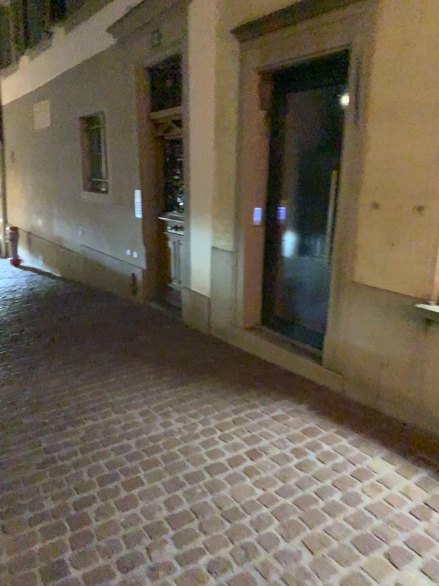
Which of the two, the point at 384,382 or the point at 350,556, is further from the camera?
the point at 384,382

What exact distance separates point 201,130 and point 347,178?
174 cm

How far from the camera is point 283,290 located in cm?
379

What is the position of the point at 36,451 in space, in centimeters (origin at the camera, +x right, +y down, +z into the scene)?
(-95, 86, 254)

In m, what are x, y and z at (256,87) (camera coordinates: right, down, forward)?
(0.28, -1.46, 3.57)

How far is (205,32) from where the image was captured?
13.0ft

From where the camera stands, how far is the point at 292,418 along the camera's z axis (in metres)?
2.76

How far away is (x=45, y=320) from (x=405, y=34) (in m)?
4.05

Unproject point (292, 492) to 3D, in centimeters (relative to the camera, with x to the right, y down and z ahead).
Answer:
(32, 89, 211)

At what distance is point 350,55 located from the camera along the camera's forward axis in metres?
2.86

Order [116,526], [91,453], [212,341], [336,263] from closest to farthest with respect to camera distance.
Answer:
[116,526] → [91,453] → [336,263] → [212,341]

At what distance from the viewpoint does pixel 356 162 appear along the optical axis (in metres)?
2.82

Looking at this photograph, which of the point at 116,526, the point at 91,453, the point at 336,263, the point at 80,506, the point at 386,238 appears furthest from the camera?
the point at 336,263

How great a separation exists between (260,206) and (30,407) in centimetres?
217

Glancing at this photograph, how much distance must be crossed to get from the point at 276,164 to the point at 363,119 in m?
0.95

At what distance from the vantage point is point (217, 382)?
130 inches

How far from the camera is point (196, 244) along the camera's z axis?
4535 millimetres

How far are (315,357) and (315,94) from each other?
1777mm

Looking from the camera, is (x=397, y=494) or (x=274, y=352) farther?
(x=274, y=352)

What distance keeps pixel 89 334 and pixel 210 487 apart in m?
2.59

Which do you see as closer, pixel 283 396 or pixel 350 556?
pixel 350 556

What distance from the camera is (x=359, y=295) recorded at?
114 inches

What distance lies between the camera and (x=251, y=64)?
3.57 metres
